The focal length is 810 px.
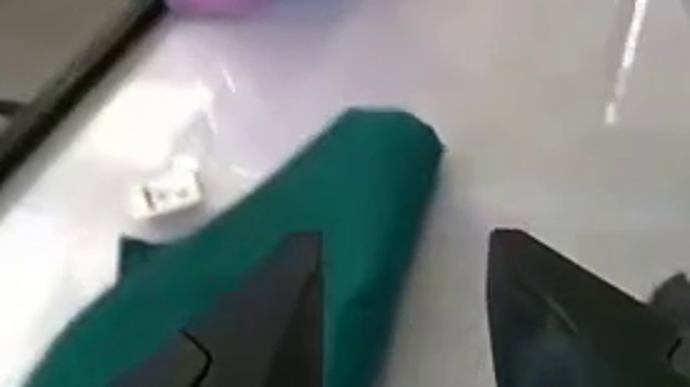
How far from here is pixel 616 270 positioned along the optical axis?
0.322 metres

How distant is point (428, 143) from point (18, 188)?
0.248m

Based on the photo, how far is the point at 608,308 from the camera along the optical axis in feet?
0.268

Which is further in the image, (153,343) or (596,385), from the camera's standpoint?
(153,343)

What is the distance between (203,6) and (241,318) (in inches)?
19.80

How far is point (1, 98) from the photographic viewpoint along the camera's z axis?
2426mm

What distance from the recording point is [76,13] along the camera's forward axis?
2728 mm

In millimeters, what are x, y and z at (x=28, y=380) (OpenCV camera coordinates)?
(-129, 76, 336)

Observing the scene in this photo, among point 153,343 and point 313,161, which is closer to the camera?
point 153,343

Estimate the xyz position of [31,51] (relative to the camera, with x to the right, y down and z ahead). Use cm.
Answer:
(-103.0, -46.9, 262.1)

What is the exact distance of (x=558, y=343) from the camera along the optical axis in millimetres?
80

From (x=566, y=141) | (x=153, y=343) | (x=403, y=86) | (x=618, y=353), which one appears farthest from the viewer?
(x=403, y=86)

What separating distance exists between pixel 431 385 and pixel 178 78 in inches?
11.36

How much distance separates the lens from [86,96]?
52.9 cm

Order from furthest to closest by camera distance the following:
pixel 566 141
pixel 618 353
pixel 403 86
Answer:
pixel 403 86, pixel 566 141, pixel 618 353

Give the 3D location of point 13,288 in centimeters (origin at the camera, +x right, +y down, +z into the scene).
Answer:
(-16.7, 4.7, 41.1)

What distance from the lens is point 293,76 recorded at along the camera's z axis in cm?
48.2

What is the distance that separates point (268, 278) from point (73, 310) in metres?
0.325

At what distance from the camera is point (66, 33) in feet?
8.690

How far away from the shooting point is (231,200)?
414mm

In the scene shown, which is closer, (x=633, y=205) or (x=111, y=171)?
(x=633, y=205)

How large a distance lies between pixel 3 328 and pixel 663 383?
0.379 m

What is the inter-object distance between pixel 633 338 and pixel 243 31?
1.594 ft
